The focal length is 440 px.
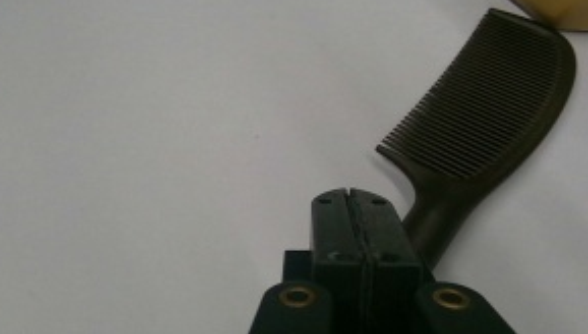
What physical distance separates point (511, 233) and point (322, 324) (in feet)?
0.427

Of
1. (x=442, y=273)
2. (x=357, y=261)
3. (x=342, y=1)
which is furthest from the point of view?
(x=342, y=1)

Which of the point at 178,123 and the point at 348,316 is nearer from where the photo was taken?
the point at 348,316

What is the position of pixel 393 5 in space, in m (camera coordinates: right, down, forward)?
(0.051, -0.083, 0.230)

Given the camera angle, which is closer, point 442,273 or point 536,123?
point 442,273

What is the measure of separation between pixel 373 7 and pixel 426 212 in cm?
12.2

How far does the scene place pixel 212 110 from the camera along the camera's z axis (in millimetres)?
207

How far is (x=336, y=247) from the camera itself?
80 millimetres

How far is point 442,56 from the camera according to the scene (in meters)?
0.211

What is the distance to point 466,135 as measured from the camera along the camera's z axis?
181 mm

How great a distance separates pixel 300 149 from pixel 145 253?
77 millimetres

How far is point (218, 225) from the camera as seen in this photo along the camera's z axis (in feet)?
0.588

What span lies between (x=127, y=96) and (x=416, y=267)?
0.182 metres

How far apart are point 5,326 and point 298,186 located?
12.5cm

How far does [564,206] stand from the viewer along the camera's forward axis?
6.65 inches

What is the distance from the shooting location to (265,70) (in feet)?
0.711

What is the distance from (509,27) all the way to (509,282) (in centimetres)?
12.3

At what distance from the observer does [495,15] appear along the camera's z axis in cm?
21.7

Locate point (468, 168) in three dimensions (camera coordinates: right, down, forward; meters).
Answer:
(0.069, 0.001, 0.173)

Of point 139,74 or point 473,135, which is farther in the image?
point 139,74

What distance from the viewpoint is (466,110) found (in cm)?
18.9

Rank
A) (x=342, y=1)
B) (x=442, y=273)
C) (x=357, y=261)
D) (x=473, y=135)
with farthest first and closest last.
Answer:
(x=342, y=1) > (x=473, y=135) > (x=442, y=273) > (x=357, y=261)

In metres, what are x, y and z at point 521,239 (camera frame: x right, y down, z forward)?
(0.087, 0.027, 0.164)
